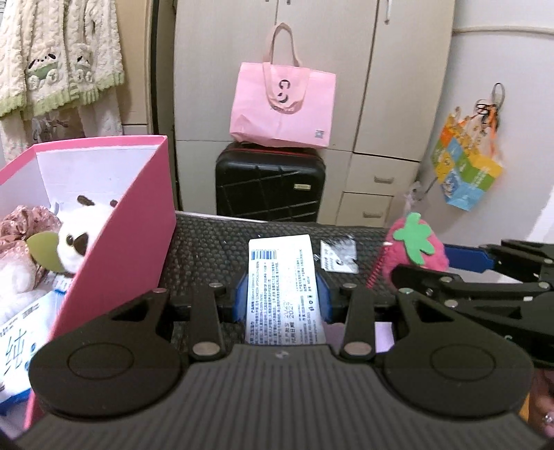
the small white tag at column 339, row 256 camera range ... 277 mm
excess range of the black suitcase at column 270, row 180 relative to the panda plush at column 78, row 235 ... 623 mm
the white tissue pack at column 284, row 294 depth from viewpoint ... 133 mm
